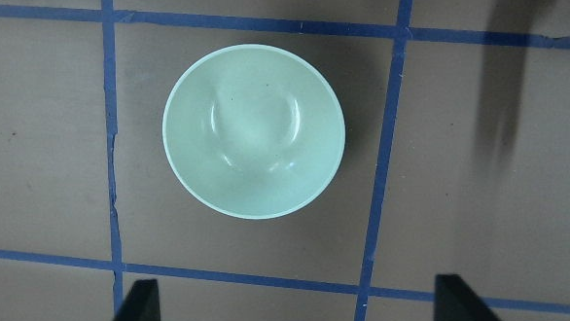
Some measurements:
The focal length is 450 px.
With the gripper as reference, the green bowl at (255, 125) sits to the left.
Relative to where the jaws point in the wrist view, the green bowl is 0.030 m up.
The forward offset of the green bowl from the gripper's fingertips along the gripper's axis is 0.230 m.
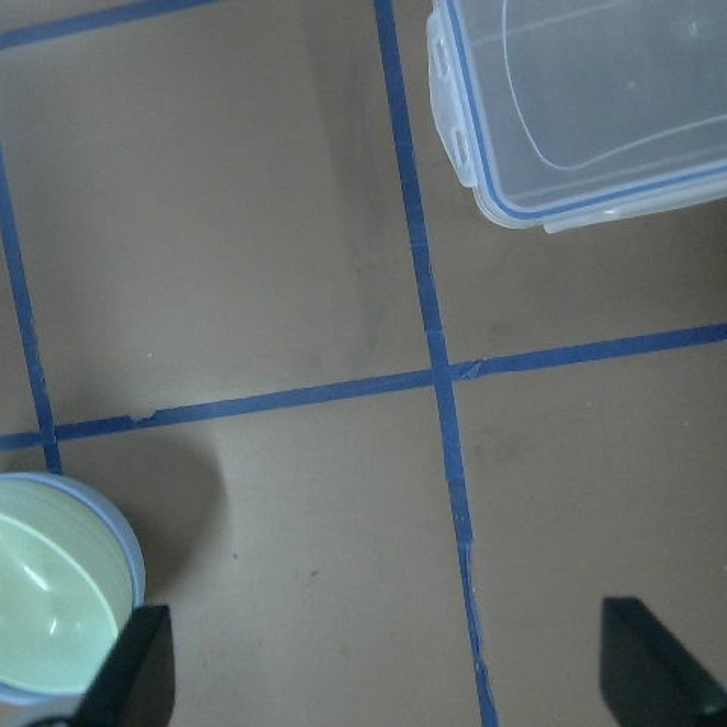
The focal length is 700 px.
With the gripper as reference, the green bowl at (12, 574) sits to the left.
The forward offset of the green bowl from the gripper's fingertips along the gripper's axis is 0.251 m.
